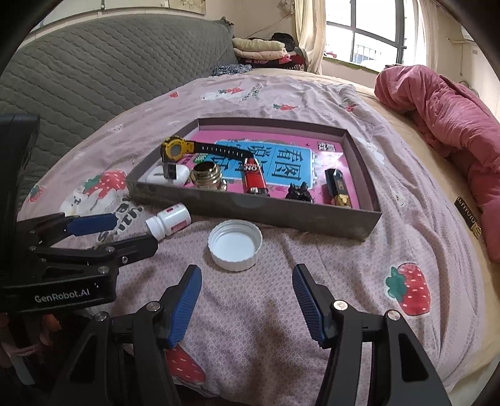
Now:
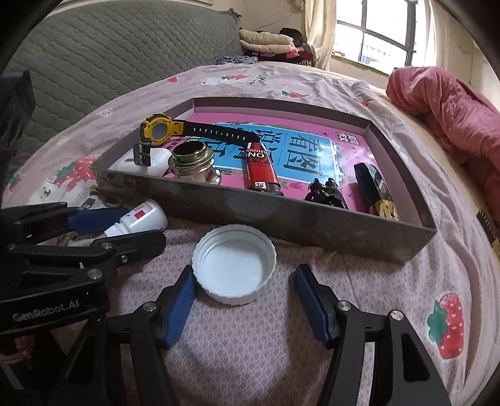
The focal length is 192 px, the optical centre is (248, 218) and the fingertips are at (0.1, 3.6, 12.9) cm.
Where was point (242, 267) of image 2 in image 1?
[241, 247]
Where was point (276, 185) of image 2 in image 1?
[265, 190]
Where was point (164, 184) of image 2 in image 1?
[187, 191]
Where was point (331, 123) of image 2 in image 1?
[313, 135]
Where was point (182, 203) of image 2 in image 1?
[200, 204]
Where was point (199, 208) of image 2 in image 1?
[213, 207]
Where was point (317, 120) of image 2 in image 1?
[302, 133]
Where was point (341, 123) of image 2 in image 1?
[322, 134]
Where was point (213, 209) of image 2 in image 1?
[223, 206]
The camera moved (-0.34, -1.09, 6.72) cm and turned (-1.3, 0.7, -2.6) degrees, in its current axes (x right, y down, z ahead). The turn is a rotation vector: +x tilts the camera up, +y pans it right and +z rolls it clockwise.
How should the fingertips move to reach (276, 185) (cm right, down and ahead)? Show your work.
Same point in image 1: (265, 190)
Lens distortion: small
With the camera's turn undone = (265, 190) rotated by (1.3, -0.7, 2.6) degrees = (264, 186)
Disparity in x = 264 - 276 = -12 px
Pixels from centre = 264 - 248 = 16 px
Depth = (focal length × move right - pixels from centre × move ahead) / disparity = (192 × (-0.34) - 16 × 6.72) / (-12) = (-65.28 - 107.52) / (-12) = -172.8 / (-12) = 14.4 cm
Right of the camera = (x - centre x) × depth / focal length = (276 - 248) × 14.4 / 192 = 2.1 cm
Down from the camera = (y - centre y) × depth / focal length = (185 - 218) × 14.4 / 192 = -2.5 cm
Offset = (right, down, depth) - fingertips = (2.1, -2.5, 14.4) - (0.1, 3.6, 12.9) = (2.0, -6.1, 1.5) cm
If I closed now, would that point be between the fingertips? no
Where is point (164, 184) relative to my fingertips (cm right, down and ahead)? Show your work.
Same point in image 1: (187, 191)
Lens distortion: too large to triangulate
Depth ≈ 11.7 cm
Right of the camera ≈ -5.6 cm
Down from the camera ≈ -2.3 cm
Offset = (right, down, depth) - fingertips = (-5.6, -2.3, 11.7) - (0.1, 3.6, 12.9) = (-5.7, -5.9, -1.2) cm
If I closed now, would that point be between the fingertips? no
